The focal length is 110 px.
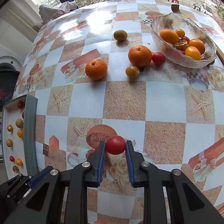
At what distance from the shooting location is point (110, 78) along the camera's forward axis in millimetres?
175

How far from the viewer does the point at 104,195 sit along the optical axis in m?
0.142

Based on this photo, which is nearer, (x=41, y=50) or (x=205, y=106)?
(x=205, y=106)

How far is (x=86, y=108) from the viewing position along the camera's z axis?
6.91 inches

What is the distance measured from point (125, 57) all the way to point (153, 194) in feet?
0.650

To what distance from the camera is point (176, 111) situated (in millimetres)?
139

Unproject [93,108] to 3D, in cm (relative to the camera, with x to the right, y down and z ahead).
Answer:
(-3.1, -0.6, 17.3)

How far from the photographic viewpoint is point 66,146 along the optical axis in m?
0.174

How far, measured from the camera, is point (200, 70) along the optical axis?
0.137m

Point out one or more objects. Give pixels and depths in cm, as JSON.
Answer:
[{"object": "table", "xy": [124, 103], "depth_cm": 16.1}, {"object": "green-brown fruit", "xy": [120, 34], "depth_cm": 16.8}, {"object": "bowl", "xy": [183, 57], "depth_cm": 10.8}, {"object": "glossy red cherry tomato", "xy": [115, 145], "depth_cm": 11.1}]

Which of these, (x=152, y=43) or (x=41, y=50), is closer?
(x=152, y=43)

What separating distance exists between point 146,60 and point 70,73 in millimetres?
149

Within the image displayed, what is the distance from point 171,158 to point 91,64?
7.55 inches

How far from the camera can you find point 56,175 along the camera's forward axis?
6.0 centimetres

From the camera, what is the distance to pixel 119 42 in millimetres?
185

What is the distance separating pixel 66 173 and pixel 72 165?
0.113m

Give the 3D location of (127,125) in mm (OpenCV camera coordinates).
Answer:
(24, 19, 155)

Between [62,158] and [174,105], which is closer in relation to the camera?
[174,105]
